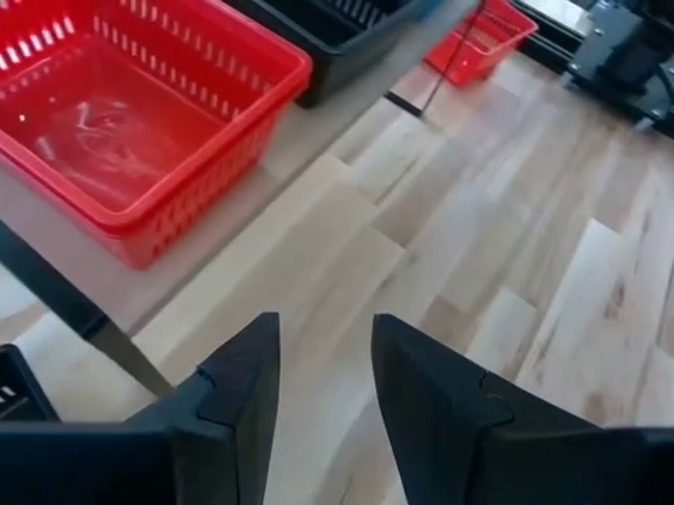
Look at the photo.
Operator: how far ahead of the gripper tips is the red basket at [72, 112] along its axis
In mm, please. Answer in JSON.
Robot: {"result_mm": 152}
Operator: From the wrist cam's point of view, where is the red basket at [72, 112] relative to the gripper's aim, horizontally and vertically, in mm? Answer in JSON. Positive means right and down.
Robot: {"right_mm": -126, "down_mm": -45}
